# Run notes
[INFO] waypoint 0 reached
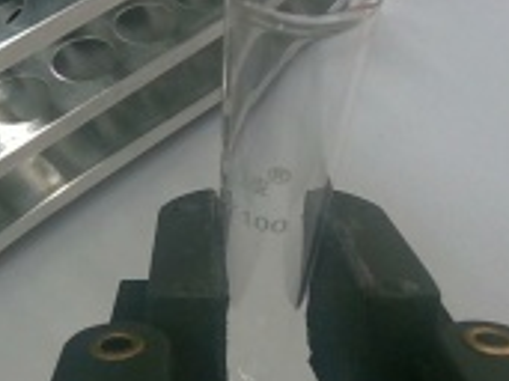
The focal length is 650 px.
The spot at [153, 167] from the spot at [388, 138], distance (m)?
0.084 m
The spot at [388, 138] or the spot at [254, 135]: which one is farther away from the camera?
The spot at [388, 138]
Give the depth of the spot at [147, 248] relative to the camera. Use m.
0.201 m
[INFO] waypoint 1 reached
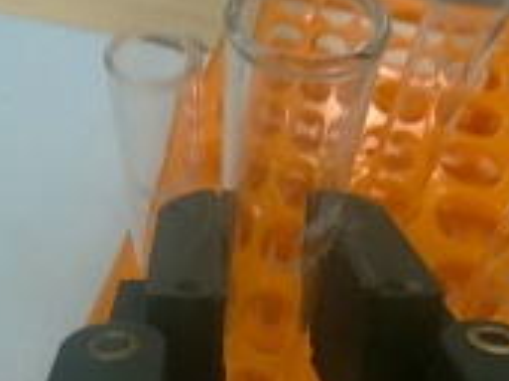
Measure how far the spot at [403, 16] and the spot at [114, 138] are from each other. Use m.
0.117 m
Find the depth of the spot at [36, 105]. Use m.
0.264 m
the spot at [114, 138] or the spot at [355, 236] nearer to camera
The spot at [355, 236]
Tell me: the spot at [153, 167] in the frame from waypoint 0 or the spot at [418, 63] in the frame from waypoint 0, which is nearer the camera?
The spot at [153, 167] in the frame from waypoint 0
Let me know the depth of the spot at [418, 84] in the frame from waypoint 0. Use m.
0.253 m
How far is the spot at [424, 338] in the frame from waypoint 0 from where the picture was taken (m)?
0.077 m
